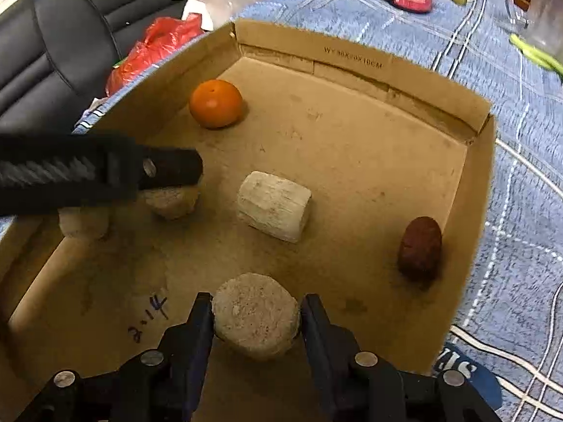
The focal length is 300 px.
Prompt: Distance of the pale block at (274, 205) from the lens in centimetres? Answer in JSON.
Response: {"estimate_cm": 12.7}

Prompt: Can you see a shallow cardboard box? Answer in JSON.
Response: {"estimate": true}

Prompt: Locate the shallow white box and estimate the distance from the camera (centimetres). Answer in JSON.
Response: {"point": null, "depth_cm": null}

